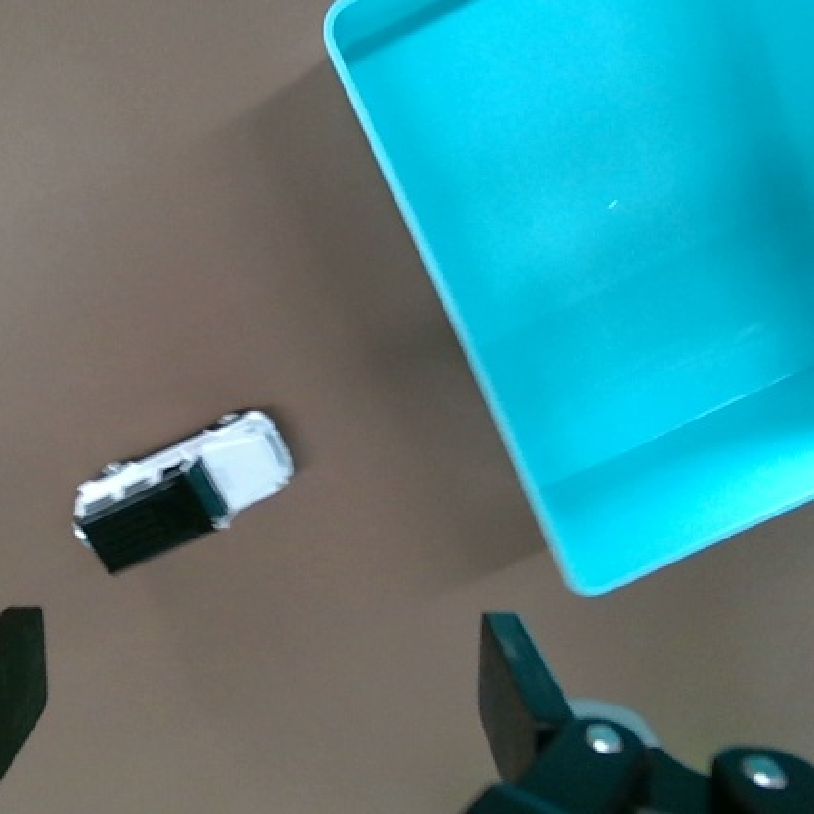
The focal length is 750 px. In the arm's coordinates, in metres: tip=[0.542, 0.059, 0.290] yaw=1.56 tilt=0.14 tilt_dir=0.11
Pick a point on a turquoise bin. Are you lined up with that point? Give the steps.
Turquoise bin: at (644, 104)
Going straight down, the gripper lands at: (285, 331)
Error right in the image ≈ 0.207 m
Error up in the image ≈ 0.127 m
Image right, in the arm's axes = (cos(yaw), sin(yaw)) = (cos(1.56), sin(1.56)) = (0.011, 1.000)
Image up, in the arm's axes = (-sin(yaw), cos(yaw)) = (-1.000, 0.011)
Move = error right * image right + error up * image up = 0.207 * (0.011, 1.000) + 0.127 * (-1.000, 0.011) = (-0.125, 0.208) m
Goal = tip + move = (0.542, 0.059) + (-0.125, 0.208) = (0.417, 0.267) m
Length of the move = sqrt((-0.125)^2 + 0.208^2) = 0.243 m
Lined up (within 0.02 m)? 0.243 >= 0.02, so no
